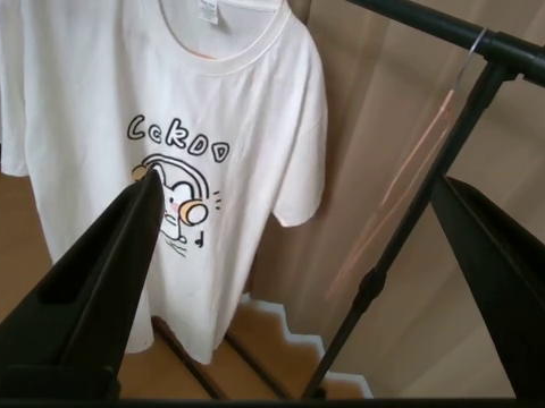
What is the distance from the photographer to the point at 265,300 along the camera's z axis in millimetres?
1468

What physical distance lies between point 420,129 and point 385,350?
761 mm

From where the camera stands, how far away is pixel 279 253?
1261 millimetres

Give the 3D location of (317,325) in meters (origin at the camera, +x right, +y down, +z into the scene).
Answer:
(0.169, 0.455, 1.366)

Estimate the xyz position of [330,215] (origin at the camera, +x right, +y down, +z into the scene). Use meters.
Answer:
(0.162, 0.033, 1.011)

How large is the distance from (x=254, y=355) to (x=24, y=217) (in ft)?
3.783

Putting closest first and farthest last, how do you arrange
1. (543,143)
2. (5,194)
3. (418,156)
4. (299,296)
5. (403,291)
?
1. (543,143)
2. (418,156)
3. (403,291)
4. (299,296)
5. (5,194)

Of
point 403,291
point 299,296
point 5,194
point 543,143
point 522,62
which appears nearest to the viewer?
point 522,62

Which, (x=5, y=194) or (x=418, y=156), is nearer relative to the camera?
(x=418, y=156)

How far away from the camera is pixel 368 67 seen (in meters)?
0.752

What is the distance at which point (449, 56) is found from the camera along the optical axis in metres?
0.650

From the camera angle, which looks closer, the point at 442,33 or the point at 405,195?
the point at 442,33

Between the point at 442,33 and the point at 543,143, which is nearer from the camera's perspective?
the point at 442,33

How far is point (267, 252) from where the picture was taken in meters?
1.274

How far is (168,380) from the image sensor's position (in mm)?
1199

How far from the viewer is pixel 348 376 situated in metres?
1.307

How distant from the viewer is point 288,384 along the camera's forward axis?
125.3cm

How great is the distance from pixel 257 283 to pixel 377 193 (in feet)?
2.215

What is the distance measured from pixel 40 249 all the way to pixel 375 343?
132.1 cm

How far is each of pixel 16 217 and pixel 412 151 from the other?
161.4 centimetres

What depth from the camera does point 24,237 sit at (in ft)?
4.901

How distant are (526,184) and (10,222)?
5.893 feet

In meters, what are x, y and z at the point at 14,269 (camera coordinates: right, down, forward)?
(-0.980, 0.248, 1.379)
